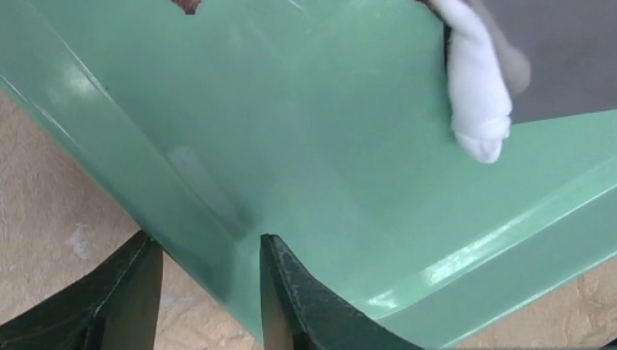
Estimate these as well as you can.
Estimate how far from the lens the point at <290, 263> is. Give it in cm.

11.5 cm.

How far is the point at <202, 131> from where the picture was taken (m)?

0.136 m.

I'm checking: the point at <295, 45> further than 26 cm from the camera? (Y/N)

N.

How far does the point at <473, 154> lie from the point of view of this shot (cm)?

16.8 cm.

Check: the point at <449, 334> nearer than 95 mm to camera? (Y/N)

N.

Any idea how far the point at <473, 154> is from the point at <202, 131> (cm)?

8.4 cm.

